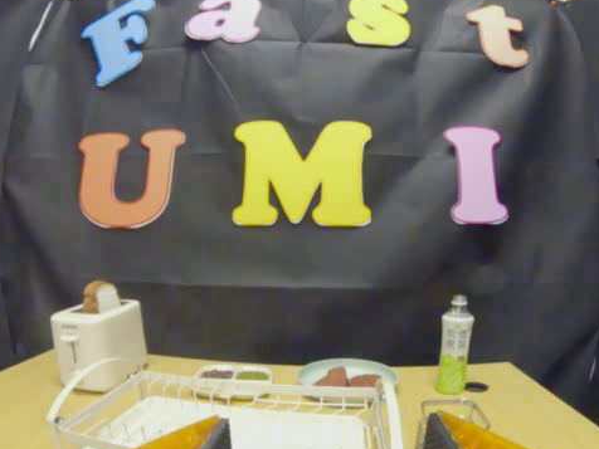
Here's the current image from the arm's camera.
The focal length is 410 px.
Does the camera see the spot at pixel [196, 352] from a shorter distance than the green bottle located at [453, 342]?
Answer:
No.
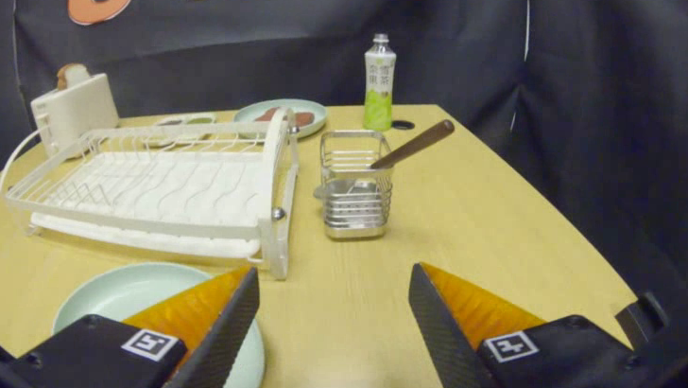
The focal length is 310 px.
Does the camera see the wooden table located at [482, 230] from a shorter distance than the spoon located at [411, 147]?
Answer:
No.
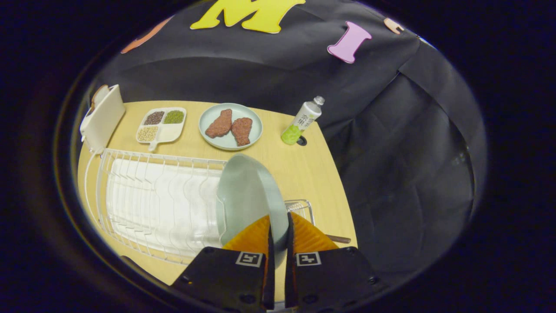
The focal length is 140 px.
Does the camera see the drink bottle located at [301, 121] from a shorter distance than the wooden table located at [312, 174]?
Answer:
Yes.
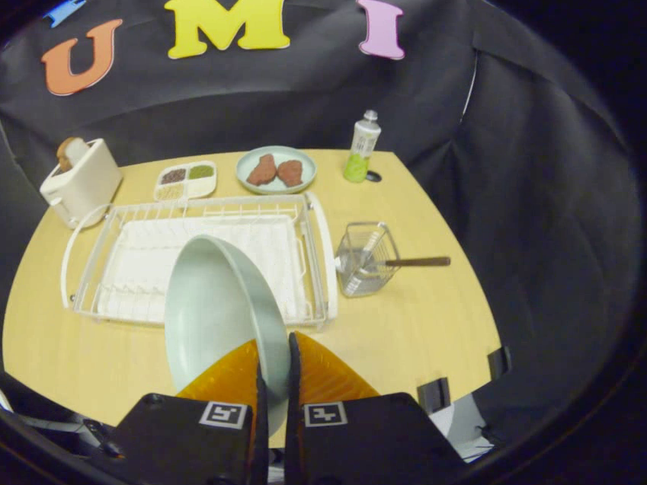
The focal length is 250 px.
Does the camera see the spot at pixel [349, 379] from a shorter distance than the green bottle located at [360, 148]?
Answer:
Yes.
